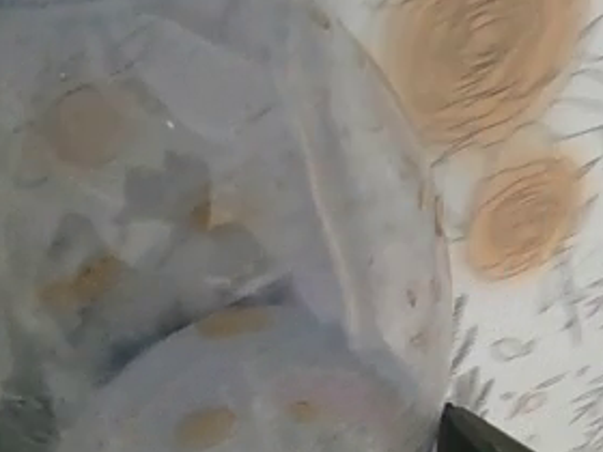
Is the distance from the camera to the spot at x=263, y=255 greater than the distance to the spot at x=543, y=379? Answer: nope
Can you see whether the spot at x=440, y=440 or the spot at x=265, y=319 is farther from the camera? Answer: the spot at x=440, y=440
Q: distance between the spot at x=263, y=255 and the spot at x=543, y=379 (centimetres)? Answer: 12.7 centimeters
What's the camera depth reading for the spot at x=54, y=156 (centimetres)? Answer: 9.1 centimeters
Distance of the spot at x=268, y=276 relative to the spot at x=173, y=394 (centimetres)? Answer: 1.7 centimeters
